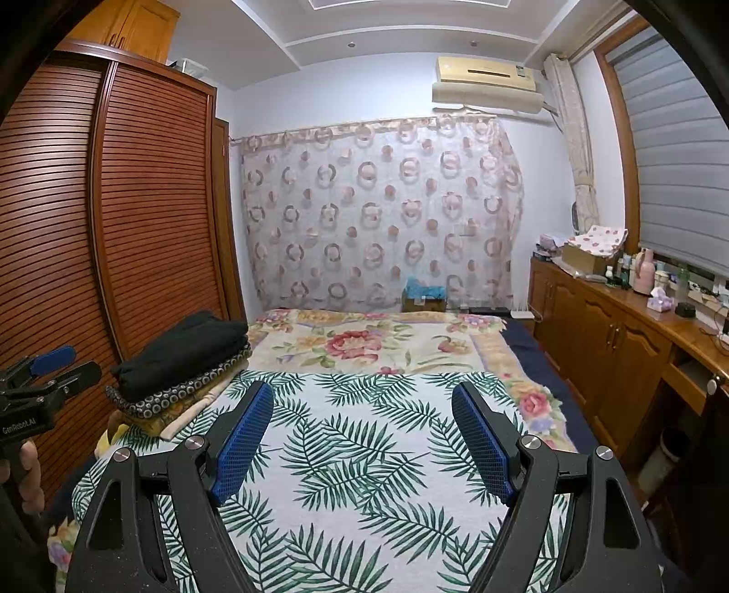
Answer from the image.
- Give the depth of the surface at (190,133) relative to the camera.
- The camera is 39.0 in from the surface at (190,133).
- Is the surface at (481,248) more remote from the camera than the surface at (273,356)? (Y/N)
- Y.
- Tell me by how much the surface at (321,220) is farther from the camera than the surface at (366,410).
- Roughly 69.6 in.
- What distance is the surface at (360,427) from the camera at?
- About 14.3 in.
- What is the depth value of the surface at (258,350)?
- Depth: 46.9 in.
